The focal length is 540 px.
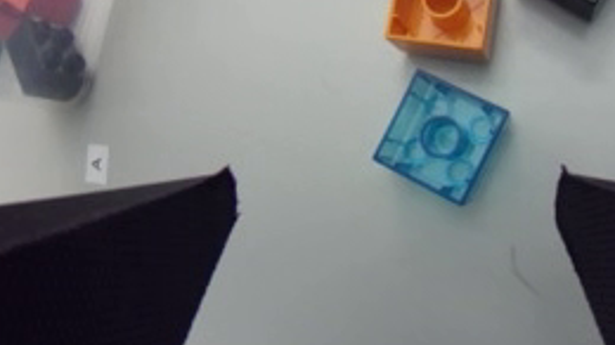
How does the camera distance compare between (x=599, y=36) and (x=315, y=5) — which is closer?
(x=599, y=36)

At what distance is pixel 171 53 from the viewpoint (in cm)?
22.7

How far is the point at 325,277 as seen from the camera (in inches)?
7.68

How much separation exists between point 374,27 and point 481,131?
0.195 ft

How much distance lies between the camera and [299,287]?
0.654 feet

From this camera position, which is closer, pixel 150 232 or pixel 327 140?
pixel 150 232

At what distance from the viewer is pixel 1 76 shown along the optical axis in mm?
199

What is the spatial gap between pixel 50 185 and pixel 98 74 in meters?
0.065

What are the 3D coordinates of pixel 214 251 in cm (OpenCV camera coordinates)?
(-1.9, 1.6, 10.7)

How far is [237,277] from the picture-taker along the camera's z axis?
210 millimetres

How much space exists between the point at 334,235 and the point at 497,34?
91mm

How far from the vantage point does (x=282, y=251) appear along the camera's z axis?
20.2cm

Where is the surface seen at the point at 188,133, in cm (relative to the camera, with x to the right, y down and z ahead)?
(-5.0, -1.5, 22.1)

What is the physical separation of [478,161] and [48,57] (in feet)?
0.614

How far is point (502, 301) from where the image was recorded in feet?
0.553

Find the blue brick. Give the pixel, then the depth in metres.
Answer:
[441, 135], 0.159 metres

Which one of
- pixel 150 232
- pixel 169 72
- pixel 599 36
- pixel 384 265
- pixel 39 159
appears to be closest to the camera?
pixel 150 232

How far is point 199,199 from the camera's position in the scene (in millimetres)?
100
